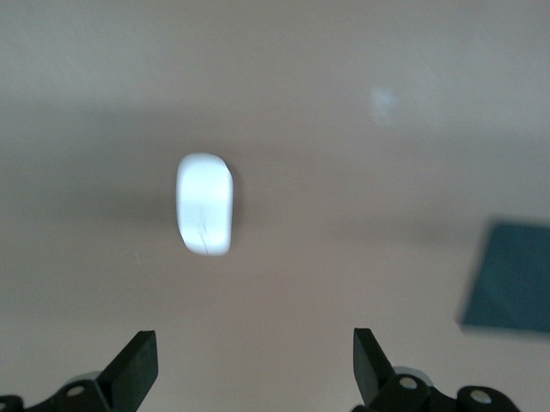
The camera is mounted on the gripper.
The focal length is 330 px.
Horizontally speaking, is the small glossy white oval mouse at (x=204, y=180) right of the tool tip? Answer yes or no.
No.
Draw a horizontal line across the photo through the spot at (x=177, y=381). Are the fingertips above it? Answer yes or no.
Yes.
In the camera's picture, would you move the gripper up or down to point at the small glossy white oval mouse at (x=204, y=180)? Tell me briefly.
Up, in the image.
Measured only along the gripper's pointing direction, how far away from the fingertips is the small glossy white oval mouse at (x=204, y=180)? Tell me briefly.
22.5 cm in the pointing direction.
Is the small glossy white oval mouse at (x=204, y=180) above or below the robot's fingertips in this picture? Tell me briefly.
The small glossy white oval mouse at (x=204, y=180) appears above the robot's fingertips in the picture.
